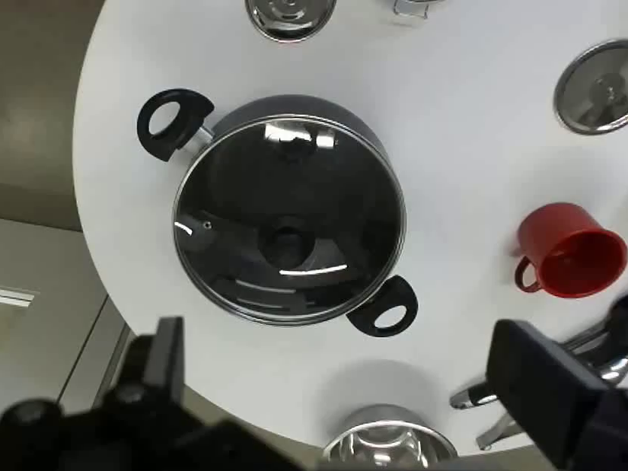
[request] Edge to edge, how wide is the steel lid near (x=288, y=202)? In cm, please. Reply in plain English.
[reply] Best guess: 24.9 centimeters.
